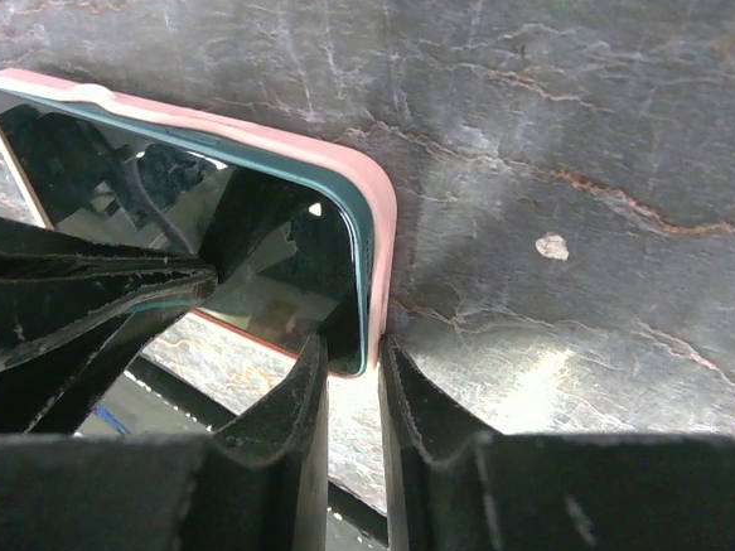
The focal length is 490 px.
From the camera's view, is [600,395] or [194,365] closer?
[600,395]

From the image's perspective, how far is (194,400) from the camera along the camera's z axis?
0.25 m

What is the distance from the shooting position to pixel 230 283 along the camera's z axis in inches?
6.04

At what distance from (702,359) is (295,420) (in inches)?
3.49

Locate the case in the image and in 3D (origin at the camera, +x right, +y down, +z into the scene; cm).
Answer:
(380, 240), at (0.3, -0.9, 12.0)

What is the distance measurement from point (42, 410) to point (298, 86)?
0.308ft

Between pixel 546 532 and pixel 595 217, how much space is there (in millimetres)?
85

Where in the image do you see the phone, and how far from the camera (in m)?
(217,202), 0.134 m

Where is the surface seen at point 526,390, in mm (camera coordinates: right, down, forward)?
(43, 31, 135)

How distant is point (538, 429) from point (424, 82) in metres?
0.10

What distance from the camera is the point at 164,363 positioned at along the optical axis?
0.771 feet

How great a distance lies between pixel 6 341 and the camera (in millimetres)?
76

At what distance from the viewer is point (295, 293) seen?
140 millimetres

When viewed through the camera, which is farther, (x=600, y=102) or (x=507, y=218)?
(x=507, y=218)

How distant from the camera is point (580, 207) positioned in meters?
0.10

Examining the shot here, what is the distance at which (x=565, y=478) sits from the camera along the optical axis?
3.3 cm

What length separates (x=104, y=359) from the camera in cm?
13.0

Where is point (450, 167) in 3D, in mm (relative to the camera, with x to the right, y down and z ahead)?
(19, -25, 112)

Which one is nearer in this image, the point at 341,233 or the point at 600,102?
the point at 600,102
